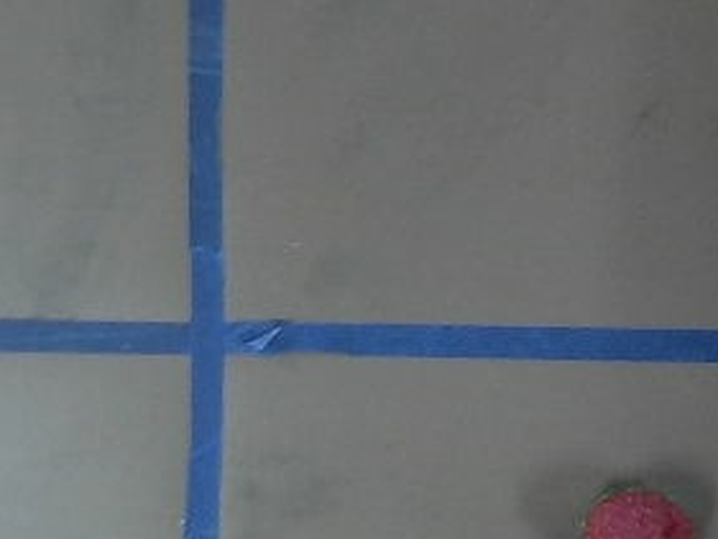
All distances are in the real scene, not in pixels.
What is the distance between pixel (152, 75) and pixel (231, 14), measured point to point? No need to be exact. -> The straight-line distance between pixel (152, 75) and pixel (231, 14) is 3 cm.
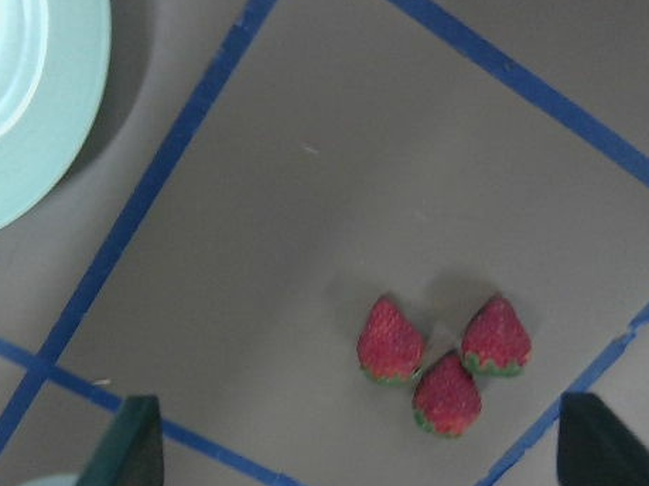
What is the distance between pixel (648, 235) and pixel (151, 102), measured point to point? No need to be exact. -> The straight-line distance between pixel (648, 235) and pixel (151, 102) is 23 cm.
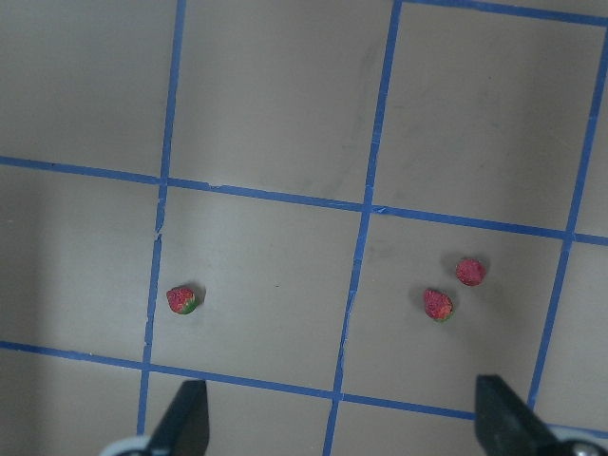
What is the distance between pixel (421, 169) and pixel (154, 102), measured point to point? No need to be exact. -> The straight-line distance between pixel (421, 169) and pixel (154, 102) is 32 cm.
